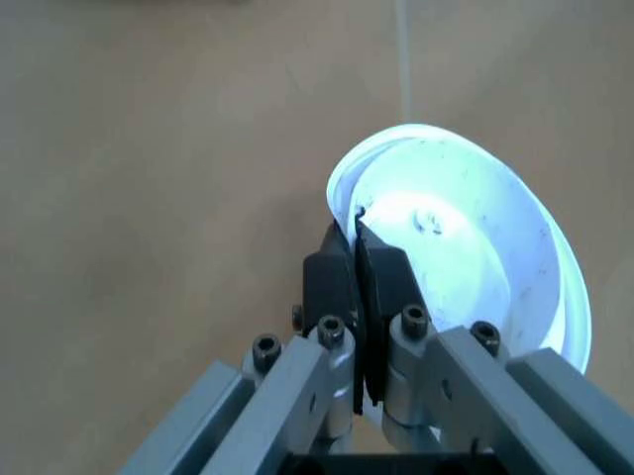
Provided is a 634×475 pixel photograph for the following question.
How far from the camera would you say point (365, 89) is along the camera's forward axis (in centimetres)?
28.8

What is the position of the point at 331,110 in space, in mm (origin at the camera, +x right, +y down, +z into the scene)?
(15, -86, 279)

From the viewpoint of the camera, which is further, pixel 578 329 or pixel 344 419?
pixel 578 329

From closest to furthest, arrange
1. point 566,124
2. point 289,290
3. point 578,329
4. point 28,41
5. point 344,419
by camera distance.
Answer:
point 344,419, point 578,329, point 289,290, point 566,124, point 28,41

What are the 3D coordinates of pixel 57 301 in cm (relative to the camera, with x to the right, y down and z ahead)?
(-17.5, 3.1, 21.7)

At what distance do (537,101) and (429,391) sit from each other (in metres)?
0.281

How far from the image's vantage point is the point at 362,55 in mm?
306

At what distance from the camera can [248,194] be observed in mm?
247

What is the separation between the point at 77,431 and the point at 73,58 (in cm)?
28.1

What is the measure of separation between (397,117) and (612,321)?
0.182 metres

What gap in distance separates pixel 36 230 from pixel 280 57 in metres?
0.229

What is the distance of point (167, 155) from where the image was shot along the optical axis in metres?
0.265

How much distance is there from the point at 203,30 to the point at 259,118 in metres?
0.121

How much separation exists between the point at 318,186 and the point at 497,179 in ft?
0.425

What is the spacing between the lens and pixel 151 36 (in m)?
0.330

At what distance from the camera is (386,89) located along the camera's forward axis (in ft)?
0.941

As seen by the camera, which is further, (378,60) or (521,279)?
(378,60)

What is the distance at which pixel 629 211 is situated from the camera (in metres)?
0.233

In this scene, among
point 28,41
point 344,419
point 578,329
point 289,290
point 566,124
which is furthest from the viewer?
point 28,41

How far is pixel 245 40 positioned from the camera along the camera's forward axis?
322 millimetres

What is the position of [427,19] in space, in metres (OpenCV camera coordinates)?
(0.115, -0.171, 0.325)

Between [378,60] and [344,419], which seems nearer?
[344,419]

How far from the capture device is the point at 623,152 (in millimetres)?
253
